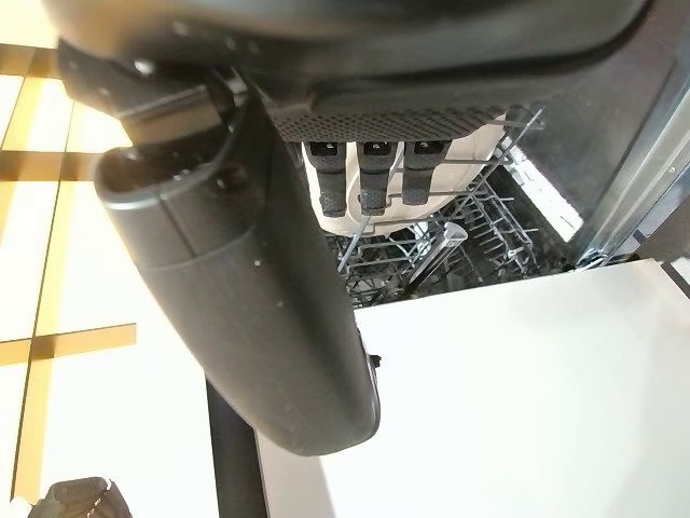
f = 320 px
Input: Out of the surface at (446, 239) and the surface at (556, 146), which one is the farther away?
Output: the surface at (556, 146)
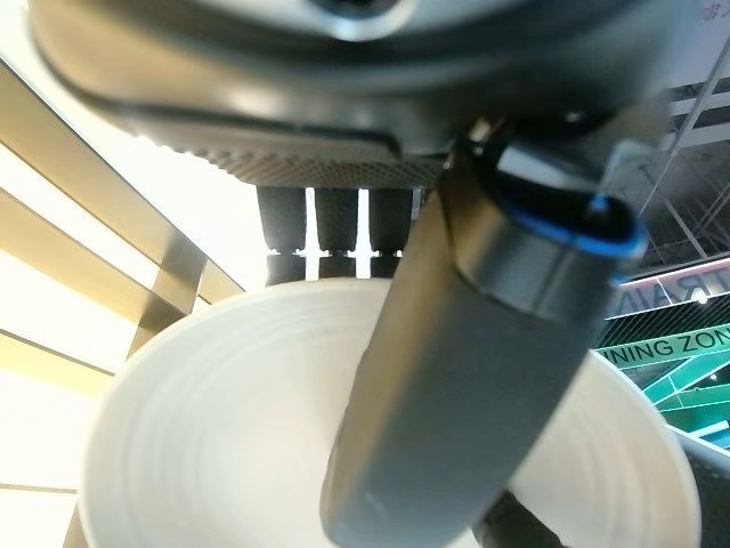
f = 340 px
Input: Out of the surface at (517, 412) and the surface at (207, 330), which one is the farther away?
Output: the surface at (207, 330)
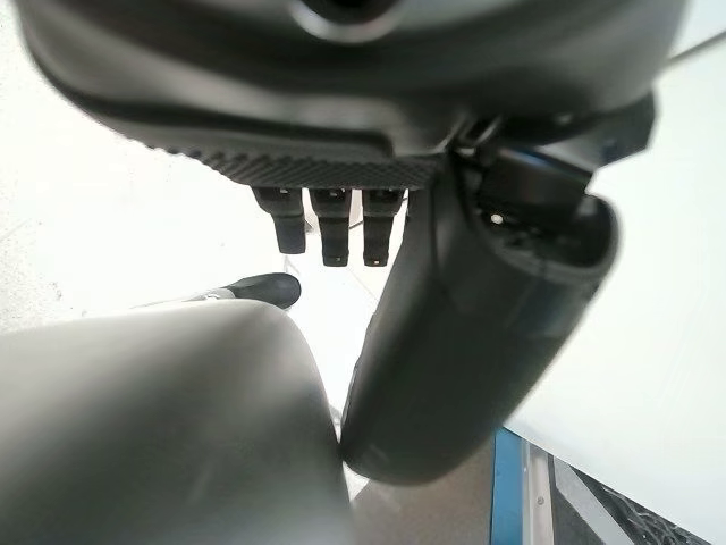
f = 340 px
Input: Out of the surface at (194, 399) and the surface at (151, 209), which one is the farther away?
Output: the surface at (151, 209)
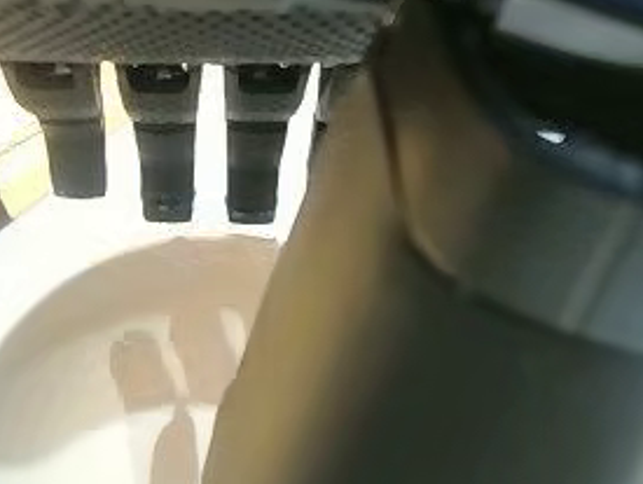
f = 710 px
Input: Out of the surface at (581, 436) and the surface at (146, 59), which one is the farther away?
Output: the surface at (146, 59)
